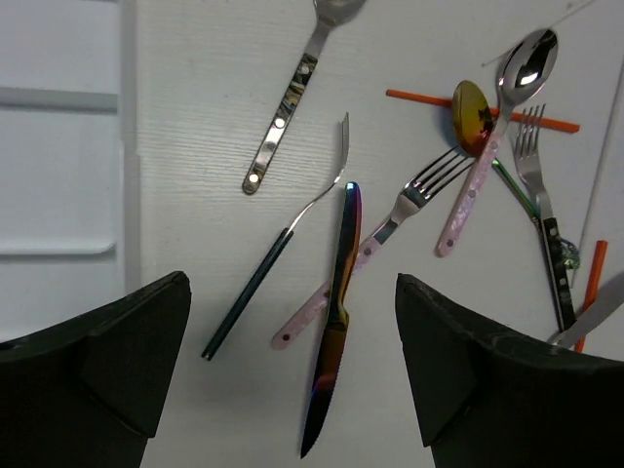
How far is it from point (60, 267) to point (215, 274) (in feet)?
0.352

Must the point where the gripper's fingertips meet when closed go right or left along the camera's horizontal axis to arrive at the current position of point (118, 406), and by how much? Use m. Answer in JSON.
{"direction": "left", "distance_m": 0.042}

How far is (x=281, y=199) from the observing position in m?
0.300

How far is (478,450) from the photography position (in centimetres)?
8.0

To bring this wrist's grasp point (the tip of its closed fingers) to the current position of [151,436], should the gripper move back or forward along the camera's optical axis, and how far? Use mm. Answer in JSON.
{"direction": "back", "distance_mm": 32}

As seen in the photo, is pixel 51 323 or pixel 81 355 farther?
pixel 51 323

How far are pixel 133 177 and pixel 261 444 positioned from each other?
0.224 metres

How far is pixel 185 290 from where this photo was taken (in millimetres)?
148

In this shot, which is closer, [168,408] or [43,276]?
[43,276]

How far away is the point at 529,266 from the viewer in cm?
34.5

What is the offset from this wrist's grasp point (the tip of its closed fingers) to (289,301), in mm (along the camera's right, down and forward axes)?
(-7, 34, 153)

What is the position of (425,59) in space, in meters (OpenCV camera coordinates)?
(0.102, -0.150, 0.322)

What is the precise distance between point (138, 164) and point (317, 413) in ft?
0.762

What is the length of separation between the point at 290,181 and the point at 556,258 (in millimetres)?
247

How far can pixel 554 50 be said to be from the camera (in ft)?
1.048

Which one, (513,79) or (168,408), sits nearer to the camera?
(168,408)

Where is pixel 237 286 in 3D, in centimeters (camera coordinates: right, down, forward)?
(-5.2, 3.7, 29.4)

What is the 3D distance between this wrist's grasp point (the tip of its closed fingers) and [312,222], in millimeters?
158

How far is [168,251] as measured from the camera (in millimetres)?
284

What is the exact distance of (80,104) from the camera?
10.29 inches

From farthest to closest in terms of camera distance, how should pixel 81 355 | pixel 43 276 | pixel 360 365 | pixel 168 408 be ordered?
1. pixel 360 365
2. pixel 168 408
3. pixel 43 276
4. pixel 81 355

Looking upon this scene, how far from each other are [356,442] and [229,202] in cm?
22.2

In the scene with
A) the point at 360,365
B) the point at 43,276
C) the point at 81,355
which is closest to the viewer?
the point at 81,355

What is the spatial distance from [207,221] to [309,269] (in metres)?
0.087

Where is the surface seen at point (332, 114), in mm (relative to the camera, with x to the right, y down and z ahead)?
(23, -99, 307)

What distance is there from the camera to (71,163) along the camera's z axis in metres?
0.267

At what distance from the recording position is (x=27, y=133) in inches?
10.29
